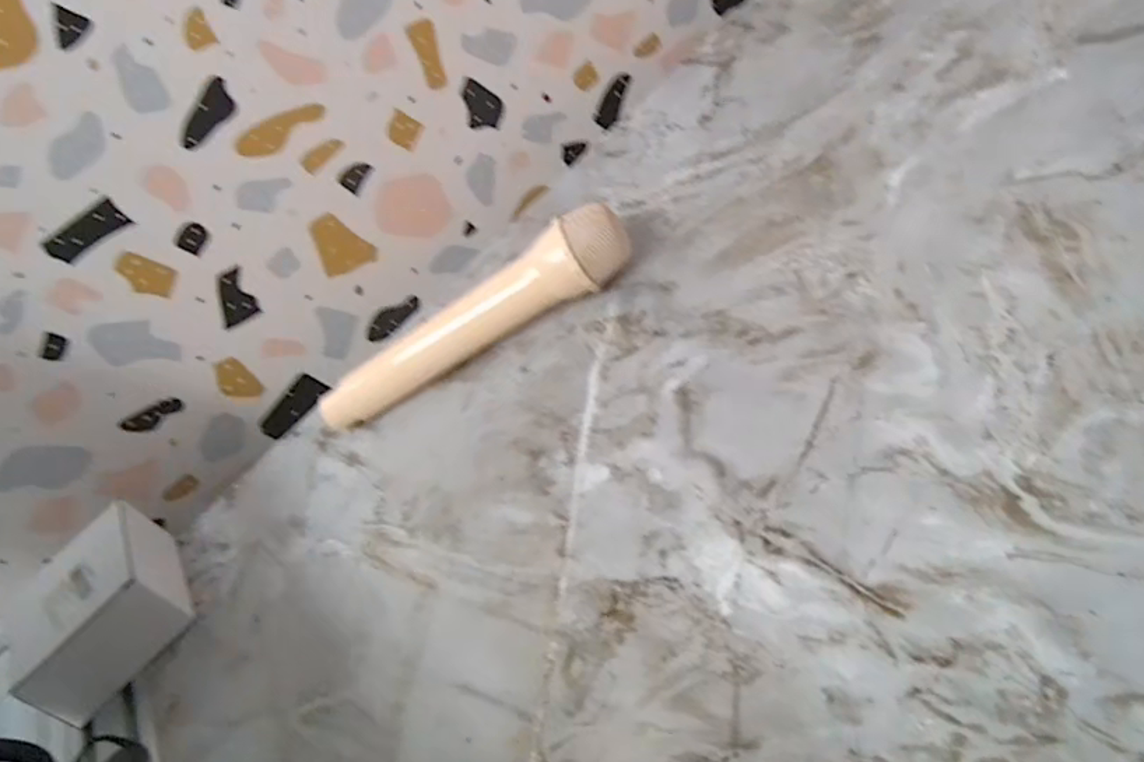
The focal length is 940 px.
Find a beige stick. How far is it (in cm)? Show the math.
Pixel: (574, 260)
Opposite edges: (343, 429), (621, 223)
Size in the image = √((621 − 343)² + (429 − 223)²) = 346 px
Actual size ≈ 23.1 cm
Depth = focal length × actual size / size in the image = 940 × 23.1 / 346 = 62.8 cm
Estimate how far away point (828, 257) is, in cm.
52.2
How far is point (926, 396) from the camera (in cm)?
43.5
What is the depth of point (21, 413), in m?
0.650
